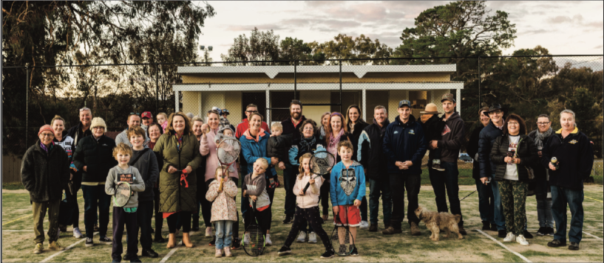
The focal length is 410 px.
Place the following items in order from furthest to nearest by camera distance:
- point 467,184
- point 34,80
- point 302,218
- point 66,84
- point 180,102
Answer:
1. point 180,102
2. point 66,84
3. point 34,80
4. point 467,184
5. point 302,218

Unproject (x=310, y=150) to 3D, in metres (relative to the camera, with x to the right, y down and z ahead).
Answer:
(0.13, 0.26, 5.84)

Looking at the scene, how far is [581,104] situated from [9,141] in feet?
119

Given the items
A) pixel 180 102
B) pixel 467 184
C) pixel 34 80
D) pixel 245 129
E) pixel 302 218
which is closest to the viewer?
pixel 302 218

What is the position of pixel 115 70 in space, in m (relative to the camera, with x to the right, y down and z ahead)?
(-10.39, -3.42, 22.95)

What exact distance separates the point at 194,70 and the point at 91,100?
5559 millimetres

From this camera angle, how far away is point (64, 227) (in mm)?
6324

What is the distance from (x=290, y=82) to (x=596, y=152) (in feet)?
49.7

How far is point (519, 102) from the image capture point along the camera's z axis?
2973 cm

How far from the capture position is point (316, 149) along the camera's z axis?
18.9 feet

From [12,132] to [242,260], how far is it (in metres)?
14.2

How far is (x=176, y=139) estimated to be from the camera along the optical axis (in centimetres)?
535

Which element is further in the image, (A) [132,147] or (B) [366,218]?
(B) [366,218]

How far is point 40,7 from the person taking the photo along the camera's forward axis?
47.9ft

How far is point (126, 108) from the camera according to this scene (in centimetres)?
2353

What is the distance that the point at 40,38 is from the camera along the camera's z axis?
15.2m

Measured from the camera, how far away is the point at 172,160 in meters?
5.26

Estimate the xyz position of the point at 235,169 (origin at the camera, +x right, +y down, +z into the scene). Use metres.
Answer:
(-0.89, 0.50, 5.51)

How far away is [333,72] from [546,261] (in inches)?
700

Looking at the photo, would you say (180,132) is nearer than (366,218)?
Yes

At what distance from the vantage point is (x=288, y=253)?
5.11 meters

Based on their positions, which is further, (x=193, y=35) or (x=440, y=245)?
(x=193, y=35)

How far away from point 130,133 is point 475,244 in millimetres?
4754
